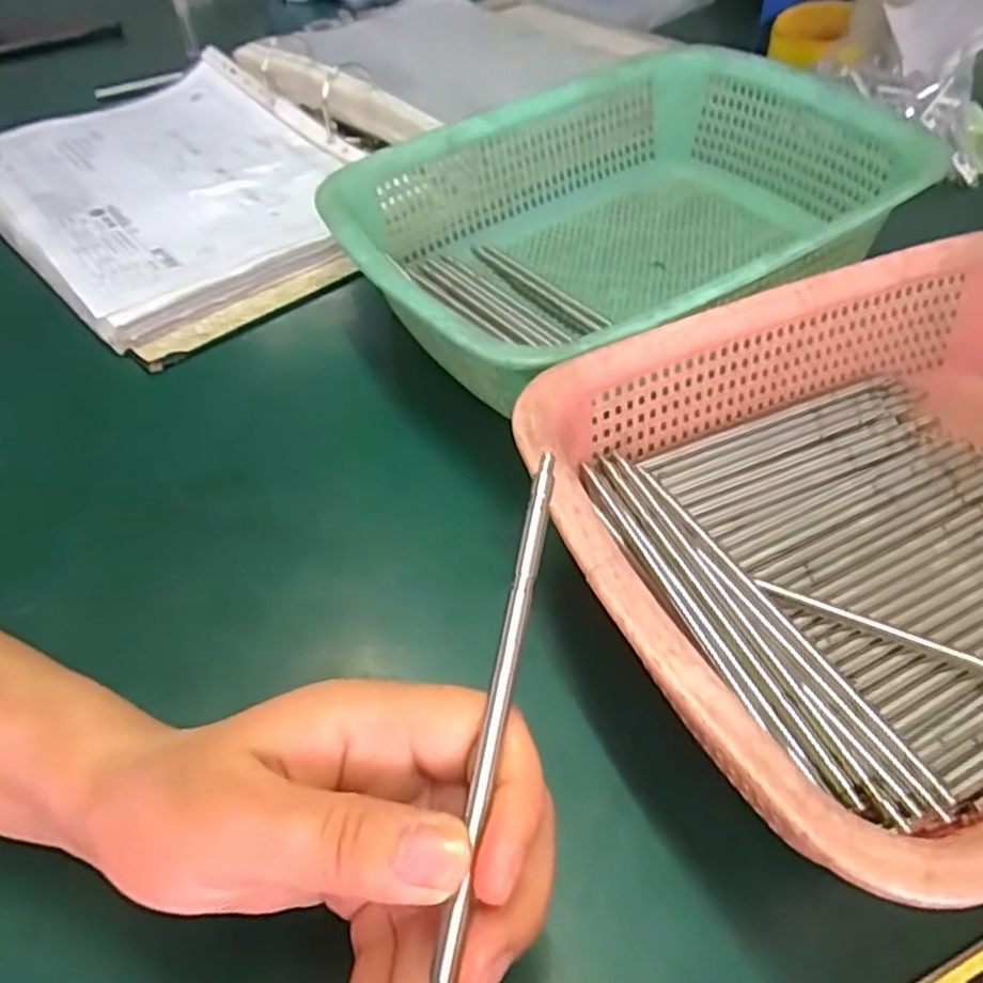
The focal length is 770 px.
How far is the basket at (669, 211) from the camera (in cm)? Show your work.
Endpoints: (410, 334), (900, 115)
True size ≈ 30.8 cm
Size in pixels = sqrt((900 - 410)^2 + (334 - 115)^2) = 537 px
Distance = focal length * true size / size in pixels = 770 * 30.8 / 537 = 44.2 cm
